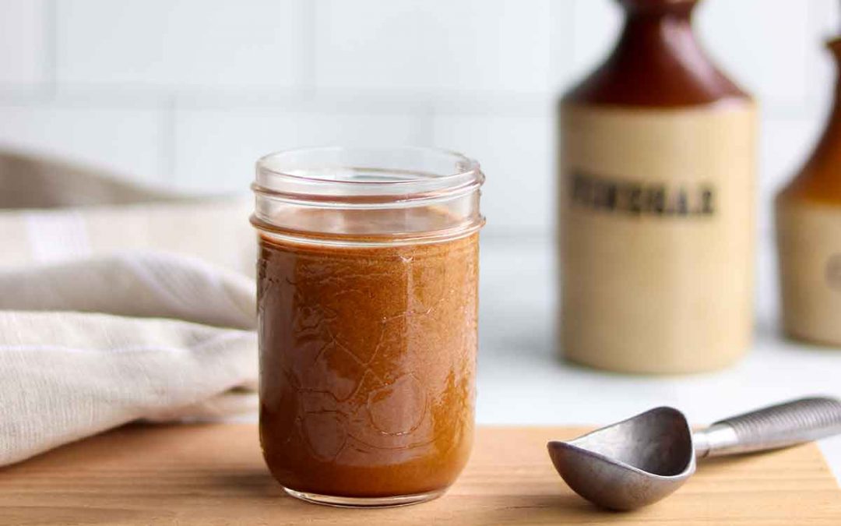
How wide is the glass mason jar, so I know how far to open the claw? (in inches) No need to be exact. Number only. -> 3
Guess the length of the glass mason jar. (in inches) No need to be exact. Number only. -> 4
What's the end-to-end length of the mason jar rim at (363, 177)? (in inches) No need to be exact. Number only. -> 3
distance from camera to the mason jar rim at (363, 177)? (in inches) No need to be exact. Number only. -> 23
